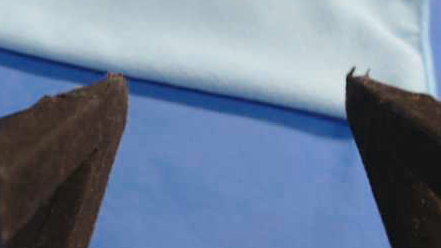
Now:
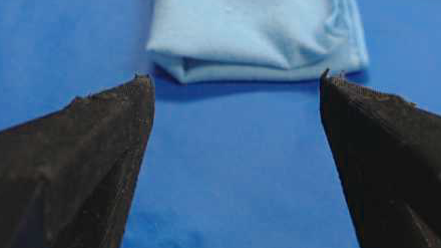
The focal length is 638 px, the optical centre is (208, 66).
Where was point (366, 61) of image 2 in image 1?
hidden
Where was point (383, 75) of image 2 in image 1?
hidden
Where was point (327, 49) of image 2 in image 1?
hidden
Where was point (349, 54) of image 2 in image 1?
hidden
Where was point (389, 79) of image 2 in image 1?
hidden
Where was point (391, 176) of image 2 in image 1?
on the gripper
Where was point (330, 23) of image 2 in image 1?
hidden
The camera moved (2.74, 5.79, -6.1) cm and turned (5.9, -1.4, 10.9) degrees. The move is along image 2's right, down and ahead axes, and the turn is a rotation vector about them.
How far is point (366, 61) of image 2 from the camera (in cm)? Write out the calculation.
In image 1: hidden, so can't triangulate
Depth: about 41.1 cm
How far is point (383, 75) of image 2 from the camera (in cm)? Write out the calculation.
In image 1: hidden, so can't triangulate
Depth: about 41.2 cm
